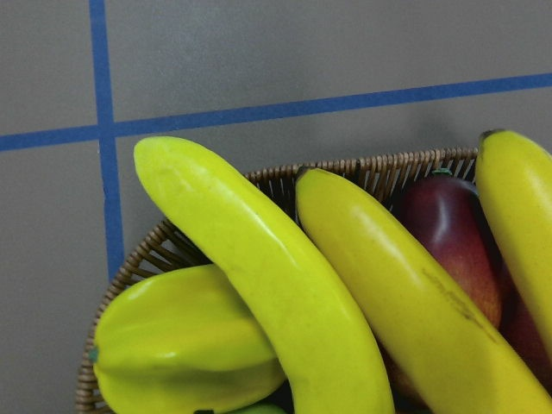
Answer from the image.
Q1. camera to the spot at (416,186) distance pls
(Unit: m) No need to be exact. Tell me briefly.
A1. Looking through the camera, the spot at (416,186) is about 0.21 metres away.

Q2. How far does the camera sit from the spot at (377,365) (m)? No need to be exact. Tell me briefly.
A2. The distance from the camera to the spot at (377,365) is 0.14 metres.

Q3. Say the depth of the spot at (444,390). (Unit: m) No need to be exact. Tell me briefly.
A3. The spot at (444,390) appears at a camera distance of 0.14 metres.

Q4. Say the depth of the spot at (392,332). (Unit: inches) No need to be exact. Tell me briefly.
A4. From where the picture was taken, the spot at (392,332) is about 6 inches away.

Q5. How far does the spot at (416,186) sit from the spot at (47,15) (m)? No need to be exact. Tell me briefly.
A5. A string stretched from the spot at (47,15) to the spot at (416,186) would measure 0.26 metres.

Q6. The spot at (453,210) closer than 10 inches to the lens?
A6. yes

